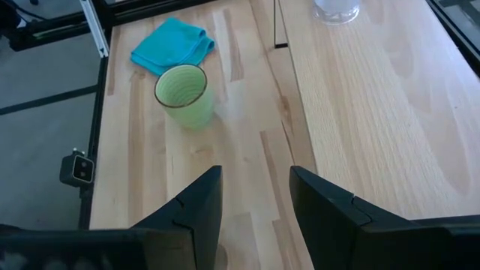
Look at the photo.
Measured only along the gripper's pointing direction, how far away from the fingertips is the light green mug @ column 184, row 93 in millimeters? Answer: About 325 millimetres.
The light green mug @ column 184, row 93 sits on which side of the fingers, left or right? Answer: Left.
